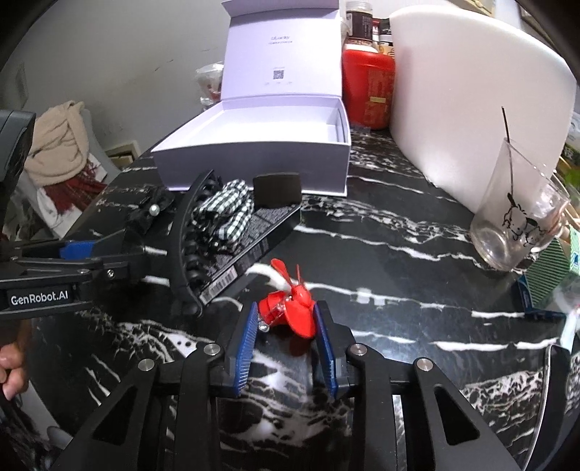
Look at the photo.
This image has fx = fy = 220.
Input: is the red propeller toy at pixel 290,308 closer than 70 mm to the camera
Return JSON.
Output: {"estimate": false}
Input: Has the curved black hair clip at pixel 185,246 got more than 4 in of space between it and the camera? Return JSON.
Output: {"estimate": true}
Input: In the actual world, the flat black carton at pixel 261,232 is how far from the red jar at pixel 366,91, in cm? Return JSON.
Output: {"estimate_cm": 32.4}
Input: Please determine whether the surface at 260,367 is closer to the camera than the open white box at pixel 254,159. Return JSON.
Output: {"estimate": true}
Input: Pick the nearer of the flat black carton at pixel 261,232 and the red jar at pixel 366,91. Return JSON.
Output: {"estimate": "flat black carton"}
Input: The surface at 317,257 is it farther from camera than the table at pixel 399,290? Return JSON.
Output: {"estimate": true}
